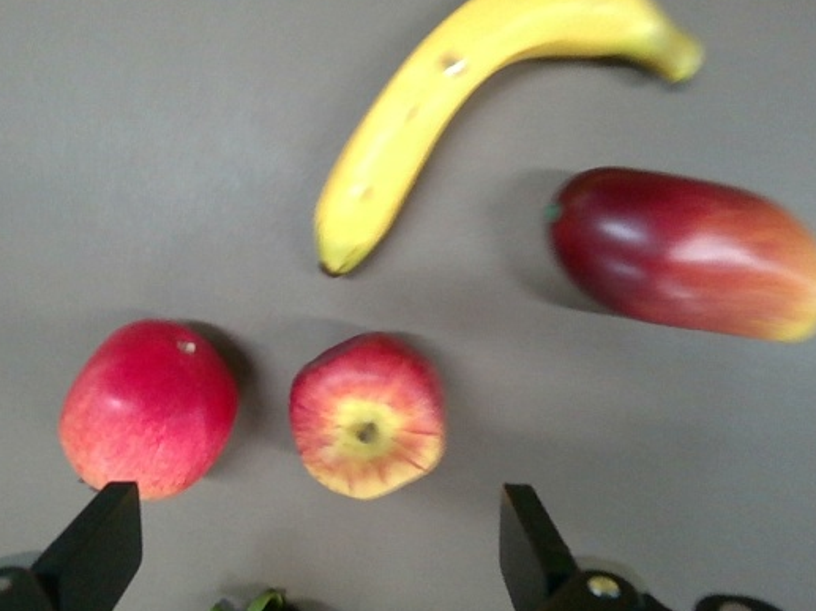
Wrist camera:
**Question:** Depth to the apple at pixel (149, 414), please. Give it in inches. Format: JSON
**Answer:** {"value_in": 9.8}

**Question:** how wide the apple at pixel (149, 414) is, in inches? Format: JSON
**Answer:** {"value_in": 2.7}

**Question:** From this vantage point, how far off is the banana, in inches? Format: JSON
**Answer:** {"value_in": 10.2}

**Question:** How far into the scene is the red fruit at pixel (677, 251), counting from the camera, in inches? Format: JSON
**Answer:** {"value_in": 9.5}

